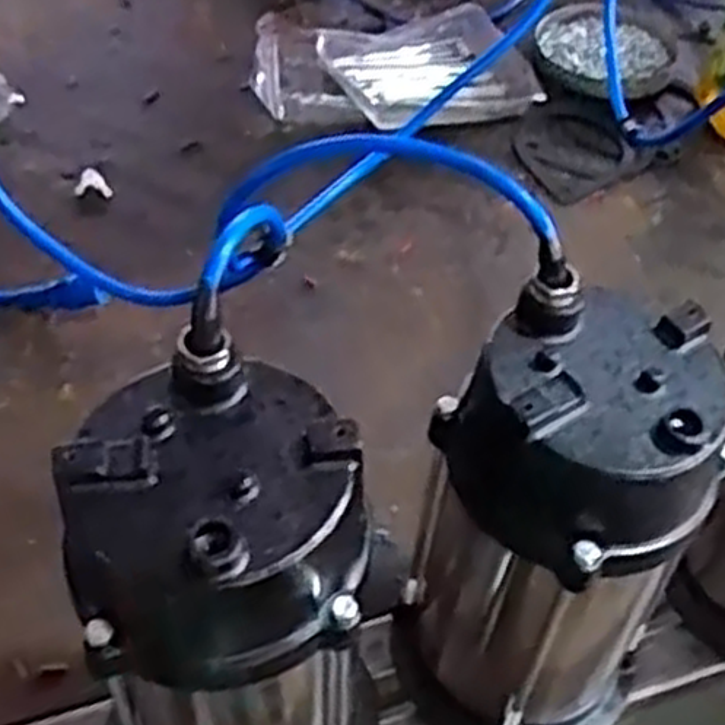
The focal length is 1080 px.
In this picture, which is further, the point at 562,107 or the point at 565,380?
the point at 562,107

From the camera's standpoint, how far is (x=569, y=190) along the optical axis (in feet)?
2.98

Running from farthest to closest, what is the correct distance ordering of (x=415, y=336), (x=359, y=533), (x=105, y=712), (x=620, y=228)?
1. (x=620, y=228)
2. (x=415, y=336)
3. (x=105, y=712)
4. (x=359, y=533)

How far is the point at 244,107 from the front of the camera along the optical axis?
0.95m

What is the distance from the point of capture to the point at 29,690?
24.49 inches

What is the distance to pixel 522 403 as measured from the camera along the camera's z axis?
0.44m

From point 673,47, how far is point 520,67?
15.4 centimetres

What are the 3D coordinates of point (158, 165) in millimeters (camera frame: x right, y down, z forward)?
(-172, -166, 910)

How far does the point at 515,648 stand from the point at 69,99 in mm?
651

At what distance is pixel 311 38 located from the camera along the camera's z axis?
1.02m

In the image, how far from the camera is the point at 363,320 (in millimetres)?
823

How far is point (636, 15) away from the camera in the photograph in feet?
3.52

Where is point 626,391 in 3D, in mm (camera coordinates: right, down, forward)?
(114, 13, 459)

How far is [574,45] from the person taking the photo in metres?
1.02

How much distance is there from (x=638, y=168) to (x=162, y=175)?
0.41 meters

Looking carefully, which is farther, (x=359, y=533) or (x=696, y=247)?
(x=696, y=247)

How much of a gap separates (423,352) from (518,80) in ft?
1.06

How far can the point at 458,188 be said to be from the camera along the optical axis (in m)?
0.90

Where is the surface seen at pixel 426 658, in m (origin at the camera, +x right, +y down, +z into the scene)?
(0.038, 0.172, 0.630)

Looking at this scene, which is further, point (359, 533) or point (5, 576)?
point (5, 576)

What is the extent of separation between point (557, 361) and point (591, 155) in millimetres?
536

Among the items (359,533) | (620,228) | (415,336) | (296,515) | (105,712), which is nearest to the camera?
(296,515)

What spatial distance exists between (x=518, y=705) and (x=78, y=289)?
42.9cm
